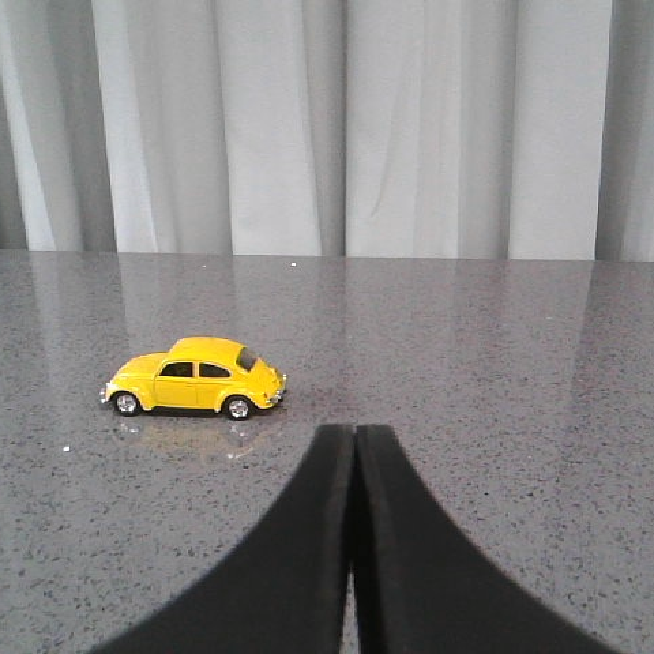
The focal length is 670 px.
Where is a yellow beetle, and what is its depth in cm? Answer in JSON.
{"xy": [214, 374], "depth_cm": 40.3}
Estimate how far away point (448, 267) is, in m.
0.719
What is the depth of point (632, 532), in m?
0.312
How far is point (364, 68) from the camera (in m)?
0.682
